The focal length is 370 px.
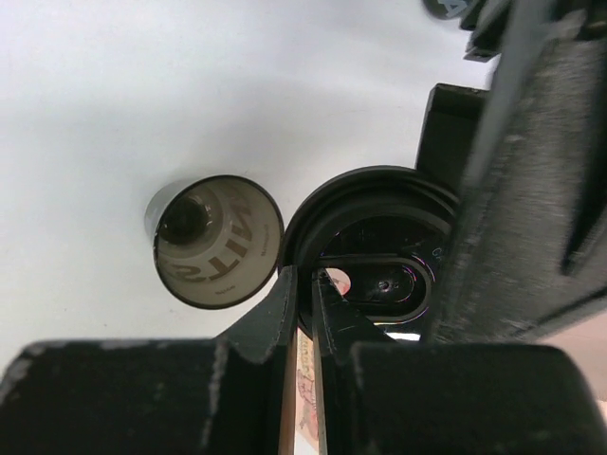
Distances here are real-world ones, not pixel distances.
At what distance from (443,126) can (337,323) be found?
10.6 cm

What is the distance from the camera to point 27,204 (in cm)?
25.0

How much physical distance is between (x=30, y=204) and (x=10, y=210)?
1.2 centimetres

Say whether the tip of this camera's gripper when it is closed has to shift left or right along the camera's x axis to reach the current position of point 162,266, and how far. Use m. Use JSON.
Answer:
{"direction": "left", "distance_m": 0.091}

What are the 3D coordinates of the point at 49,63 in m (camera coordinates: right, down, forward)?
(-0.170, -0.109, 0.241)

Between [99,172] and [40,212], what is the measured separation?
0.047 meters

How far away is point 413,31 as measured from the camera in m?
0.416

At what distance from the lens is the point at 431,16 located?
427 mm

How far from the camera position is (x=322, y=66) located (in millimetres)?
359

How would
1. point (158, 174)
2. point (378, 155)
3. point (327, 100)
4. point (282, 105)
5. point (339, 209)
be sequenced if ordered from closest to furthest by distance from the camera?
point (339, 209)
point (158, 174)
point (282, 105)
point (327, 100)
point (378, 155)

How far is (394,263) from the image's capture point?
14.5cm

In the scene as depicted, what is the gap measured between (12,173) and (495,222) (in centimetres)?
28.9

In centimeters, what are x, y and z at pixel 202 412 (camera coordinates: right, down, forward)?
(-0.9, 1.5, 3.0)

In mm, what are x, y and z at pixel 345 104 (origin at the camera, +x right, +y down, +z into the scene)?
(39, -130, 385)

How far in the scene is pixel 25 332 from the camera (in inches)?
10.40

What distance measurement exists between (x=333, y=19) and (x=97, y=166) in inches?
9.93

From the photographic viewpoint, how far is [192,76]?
11.54 inches

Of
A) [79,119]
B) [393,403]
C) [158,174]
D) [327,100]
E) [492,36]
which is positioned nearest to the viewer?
[393,403]

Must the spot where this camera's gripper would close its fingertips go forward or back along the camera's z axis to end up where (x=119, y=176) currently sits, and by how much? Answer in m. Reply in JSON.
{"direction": "forward", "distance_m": 0.129}

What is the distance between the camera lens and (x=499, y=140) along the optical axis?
6.6 centimetres

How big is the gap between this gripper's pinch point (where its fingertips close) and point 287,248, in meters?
0.011

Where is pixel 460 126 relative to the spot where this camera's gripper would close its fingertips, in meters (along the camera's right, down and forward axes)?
(0.065, -0.060, 0.004)

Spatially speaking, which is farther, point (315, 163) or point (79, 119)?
point (315, 163)

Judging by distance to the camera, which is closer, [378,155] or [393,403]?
[393,403]

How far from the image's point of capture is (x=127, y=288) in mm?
299

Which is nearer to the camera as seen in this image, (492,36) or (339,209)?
(492,36)

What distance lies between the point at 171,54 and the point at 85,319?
0.706ft
